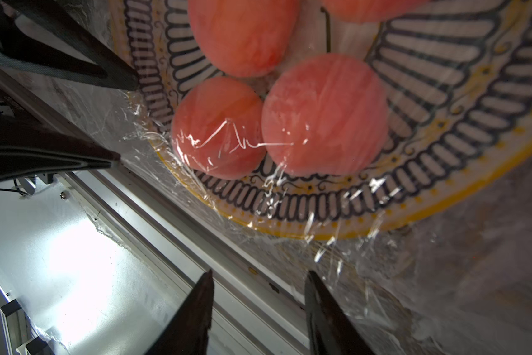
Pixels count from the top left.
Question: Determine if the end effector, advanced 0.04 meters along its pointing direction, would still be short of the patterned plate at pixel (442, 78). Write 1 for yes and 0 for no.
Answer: 0

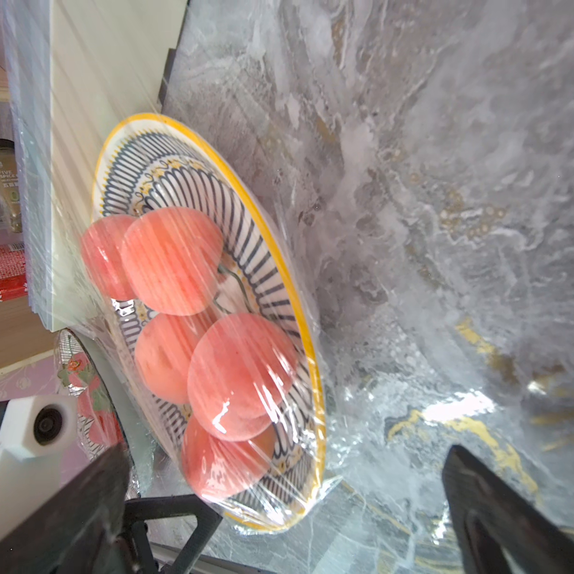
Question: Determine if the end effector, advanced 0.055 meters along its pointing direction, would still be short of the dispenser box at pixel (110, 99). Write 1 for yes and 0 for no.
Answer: 1

